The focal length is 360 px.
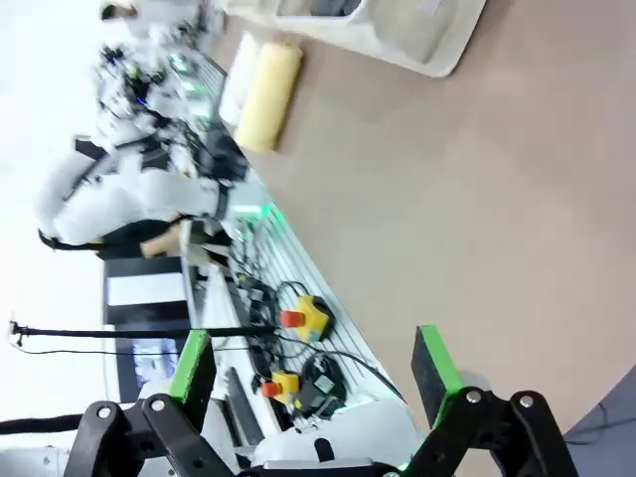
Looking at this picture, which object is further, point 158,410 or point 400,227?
point 400,227

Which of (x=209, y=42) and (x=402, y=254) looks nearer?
(x=402, y=254)

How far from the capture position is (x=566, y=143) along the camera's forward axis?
0.236 metres

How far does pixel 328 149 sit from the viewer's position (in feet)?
1.776

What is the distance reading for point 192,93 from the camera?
258.3 cm

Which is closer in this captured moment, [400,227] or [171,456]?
[171,456]

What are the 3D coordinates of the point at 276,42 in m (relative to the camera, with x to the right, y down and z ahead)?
(-0.099, -0.477, 0.751)

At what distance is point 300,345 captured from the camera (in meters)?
0.884

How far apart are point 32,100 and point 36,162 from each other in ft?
2.540

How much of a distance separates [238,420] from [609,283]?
4.022 ft

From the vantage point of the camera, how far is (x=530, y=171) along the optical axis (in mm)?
268

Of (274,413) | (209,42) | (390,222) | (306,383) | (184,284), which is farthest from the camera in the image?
(209,42)

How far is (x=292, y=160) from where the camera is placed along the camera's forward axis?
0.643 m

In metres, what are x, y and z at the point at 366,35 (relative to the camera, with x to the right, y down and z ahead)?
(0.046, -0.202, 0.305)

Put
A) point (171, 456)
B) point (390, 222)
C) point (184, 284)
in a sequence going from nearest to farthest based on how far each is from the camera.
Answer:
point (171, 456)
point (390, 222)
point (184, 284)

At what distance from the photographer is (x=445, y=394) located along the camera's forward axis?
0.320ft

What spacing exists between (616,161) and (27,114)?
190.90 inches

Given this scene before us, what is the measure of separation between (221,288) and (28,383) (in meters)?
2.480

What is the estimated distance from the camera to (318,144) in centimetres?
56.9

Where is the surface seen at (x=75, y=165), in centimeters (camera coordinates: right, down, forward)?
(-74.1, -24.2, 90.2)

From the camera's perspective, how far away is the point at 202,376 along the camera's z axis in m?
0.115

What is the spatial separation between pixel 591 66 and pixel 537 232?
152 millimetres

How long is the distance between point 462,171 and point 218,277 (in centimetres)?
122.8
